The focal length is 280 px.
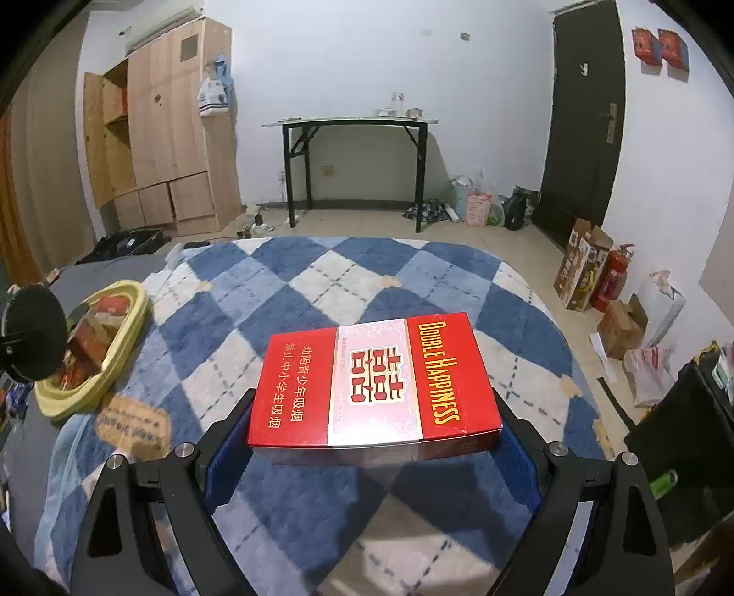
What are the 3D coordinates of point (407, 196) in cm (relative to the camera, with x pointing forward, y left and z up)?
(200.2, -28.7, 87.8)

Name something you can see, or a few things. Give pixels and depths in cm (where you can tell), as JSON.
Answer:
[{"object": "dark disc", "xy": [32, 334]}, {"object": "red box", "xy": [374, 390], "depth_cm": 9.7}]

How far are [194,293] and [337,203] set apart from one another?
6.150 ft

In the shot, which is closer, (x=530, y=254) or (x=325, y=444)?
(x=325, y=444)

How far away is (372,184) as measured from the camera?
196.0cm

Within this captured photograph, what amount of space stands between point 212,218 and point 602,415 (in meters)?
2.379

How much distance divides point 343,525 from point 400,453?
11.8 centimetres

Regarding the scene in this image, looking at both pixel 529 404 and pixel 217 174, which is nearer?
pixel 529 404

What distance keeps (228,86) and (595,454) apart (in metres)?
2.407

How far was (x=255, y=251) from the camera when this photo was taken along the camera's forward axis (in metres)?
0.430

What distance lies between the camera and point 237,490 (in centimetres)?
16.6

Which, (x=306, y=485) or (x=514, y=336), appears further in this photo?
(x=514, y=336)

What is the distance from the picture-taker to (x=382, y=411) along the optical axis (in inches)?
3.56

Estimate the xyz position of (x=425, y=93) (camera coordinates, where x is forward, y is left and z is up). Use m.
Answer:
(1.500, -0.382, 1.511)

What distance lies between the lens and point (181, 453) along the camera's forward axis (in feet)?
0.213

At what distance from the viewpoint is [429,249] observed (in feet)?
1.382

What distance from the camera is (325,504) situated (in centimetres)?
16.4

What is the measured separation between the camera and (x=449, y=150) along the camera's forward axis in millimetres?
1761
